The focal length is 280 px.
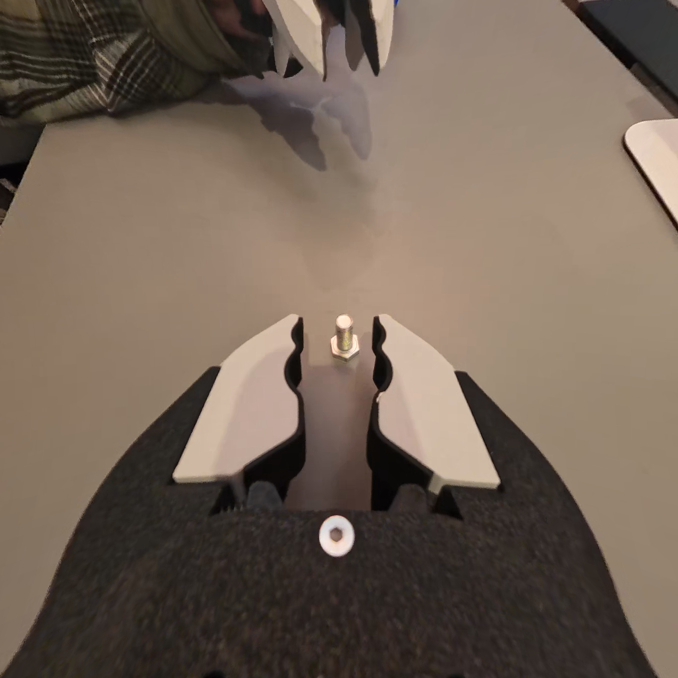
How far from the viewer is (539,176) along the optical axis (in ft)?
0.753

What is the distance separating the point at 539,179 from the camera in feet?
0.748

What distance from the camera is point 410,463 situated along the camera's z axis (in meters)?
0.065

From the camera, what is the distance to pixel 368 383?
17.0 centimetres

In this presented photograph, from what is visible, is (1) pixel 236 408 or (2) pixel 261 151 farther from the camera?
(2) pixel 261 151

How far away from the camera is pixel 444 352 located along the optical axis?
0.175 m

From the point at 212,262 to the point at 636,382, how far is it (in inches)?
10.99

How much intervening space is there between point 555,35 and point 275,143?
0.335 meters

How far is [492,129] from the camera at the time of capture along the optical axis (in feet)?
0.833

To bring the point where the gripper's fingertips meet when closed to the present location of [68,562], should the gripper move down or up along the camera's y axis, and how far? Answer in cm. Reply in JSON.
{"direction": "down", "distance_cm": 4.7}

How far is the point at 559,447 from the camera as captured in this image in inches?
5.96

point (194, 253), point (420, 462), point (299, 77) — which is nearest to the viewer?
point (420, 462)

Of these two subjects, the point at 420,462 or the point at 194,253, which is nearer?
the point at 420,462

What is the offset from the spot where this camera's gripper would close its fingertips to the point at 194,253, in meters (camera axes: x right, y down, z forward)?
(-0.108, -0.055, 0.070)

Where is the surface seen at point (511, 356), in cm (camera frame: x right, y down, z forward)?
(10.5, 1.0, 17.2)

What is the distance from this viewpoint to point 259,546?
4.7 centimetres

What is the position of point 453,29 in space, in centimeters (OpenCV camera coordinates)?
(13.1, -35.3, 32.4)

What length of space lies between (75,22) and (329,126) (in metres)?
0.226

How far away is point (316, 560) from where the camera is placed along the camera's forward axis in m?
0.046

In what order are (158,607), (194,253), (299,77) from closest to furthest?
(158,607) < (194,253) < (299,77)

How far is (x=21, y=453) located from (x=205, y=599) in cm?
20.2

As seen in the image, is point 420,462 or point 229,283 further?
point 229,283

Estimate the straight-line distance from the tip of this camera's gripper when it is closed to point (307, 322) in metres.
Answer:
0.048

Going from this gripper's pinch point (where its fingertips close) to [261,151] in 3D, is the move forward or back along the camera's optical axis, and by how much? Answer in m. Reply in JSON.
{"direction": "forward", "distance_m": 0.112}

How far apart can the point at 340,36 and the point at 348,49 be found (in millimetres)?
181

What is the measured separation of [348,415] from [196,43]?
0.332 m

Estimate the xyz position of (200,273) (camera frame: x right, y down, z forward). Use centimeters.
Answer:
(-10.0, -4.7, 20.6)
